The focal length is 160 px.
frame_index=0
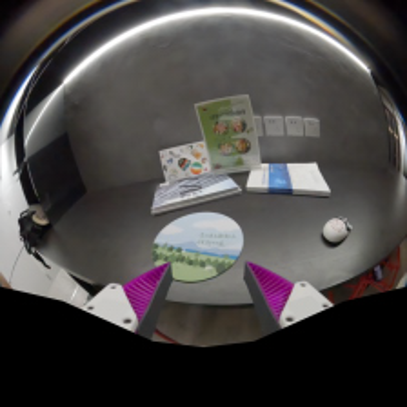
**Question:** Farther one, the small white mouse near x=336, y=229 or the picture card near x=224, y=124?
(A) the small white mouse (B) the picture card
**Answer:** B

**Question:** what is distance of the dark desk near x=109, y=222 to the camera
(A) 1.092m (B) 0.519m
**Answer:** B

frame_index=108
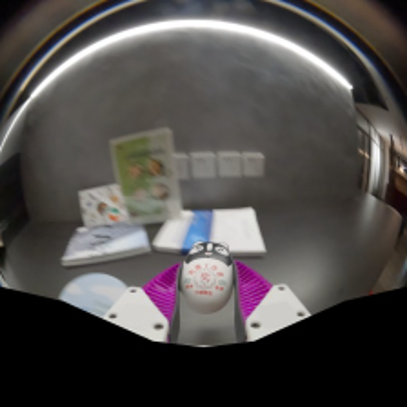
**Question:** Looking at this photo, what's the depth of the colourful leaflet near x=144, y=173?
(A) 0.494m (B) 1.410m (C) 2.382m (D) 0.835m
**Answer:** A

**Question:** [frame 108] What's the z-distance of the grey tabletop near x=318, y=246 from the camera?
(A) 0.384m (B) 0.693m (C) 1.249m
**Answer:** A

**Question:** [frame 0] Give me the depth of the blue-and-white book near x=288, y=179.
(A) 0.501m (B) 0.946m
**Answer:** A

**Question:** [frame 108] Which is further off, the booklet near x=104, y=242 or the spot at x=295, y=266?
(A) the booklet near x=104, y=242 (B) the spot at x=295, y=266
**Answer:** A

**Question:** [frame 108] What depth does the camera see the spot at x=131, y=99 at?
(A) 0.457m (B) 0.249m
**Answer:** A

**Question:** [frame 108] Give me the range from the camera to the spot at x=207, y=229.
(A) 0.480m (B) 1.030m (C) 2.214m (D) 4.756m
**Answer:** A

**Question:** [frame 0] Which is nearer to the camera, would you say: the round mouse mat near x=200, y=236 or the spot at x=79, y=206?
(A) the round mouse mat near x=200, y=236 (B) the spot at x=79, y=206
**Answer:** A

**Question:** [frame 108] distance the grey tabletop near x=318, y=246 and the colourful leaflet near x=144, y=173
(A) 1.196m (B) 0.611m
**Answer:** B

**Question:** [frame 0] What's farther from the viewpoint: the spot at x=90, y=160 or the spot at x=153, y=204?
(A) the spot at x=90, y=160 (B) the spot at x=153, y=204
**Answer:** A

